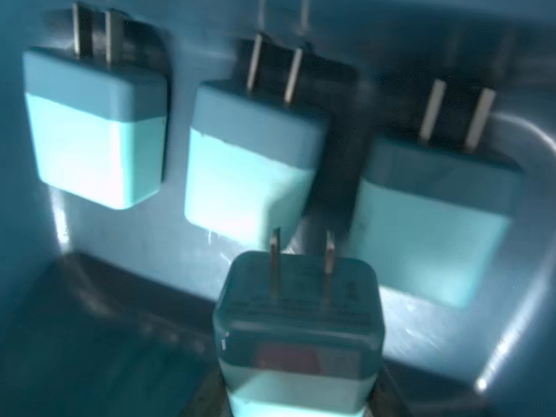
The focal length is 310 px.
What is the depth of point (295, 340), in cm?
6.9
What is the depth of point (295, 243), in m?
0.12
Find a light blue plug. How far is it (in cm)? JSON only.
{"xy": [298, 338], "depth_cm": 6.9}
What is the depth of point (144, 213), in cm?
14.4
